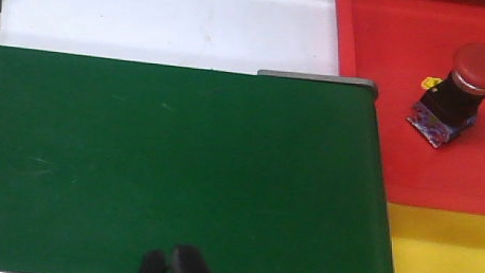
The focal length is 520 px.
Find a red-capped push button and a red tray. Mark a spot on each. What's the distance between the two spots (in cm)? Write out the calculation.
Red-capped push button: pixel (481, 64), depth ≈ 34.5 cm
Red tray: pixel (410, 8), depth ≈ 47.4 cm
Offset across the image ≈ 7.2 cm
Depth offset = 47.4 - 34.5 = 12.9 cm
Total distance = √(offset across the image² + depth offset²) = √(7.2² + 12.9²) = 14.8 cm
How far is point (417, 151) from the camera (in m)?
0.40
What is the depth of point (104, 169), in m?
0.30
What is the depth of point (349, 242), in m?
0.29
